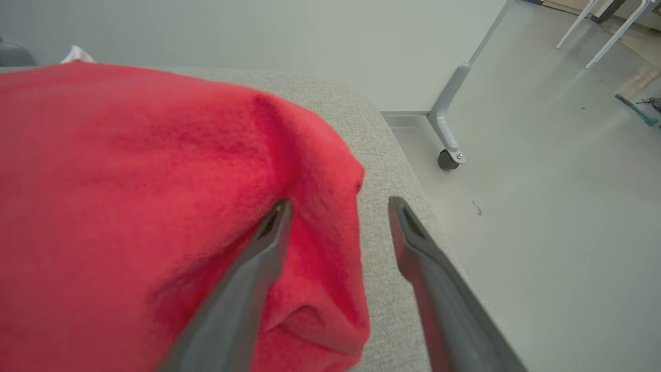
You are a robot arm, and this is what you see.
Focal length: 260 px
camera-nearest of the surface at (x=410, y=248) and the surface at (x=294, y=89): The surface at (x=410, y=248).
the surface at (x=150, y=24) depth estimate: 43 cm.
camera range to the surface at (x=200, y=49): 48 cm.
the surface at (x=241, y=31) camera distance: 48 cm.
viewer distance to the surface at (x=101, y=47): 43 cm.
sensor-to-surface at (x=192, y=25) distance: 44 cm.
